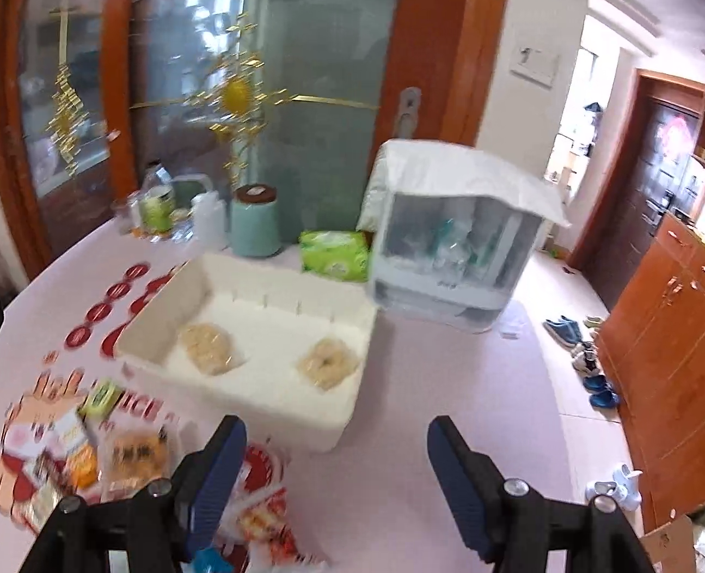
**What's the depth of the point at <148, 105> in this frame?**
Close to 0.595m.

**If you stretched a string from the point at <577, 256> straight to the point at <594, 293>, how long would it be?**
I get 0.427m.

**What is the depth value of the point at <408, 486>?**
Around 0.344m.

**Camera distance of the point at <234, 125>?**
Looks like 0.619m.

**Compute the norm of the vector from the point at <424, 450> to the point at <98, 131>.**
I'd say 1.994m.

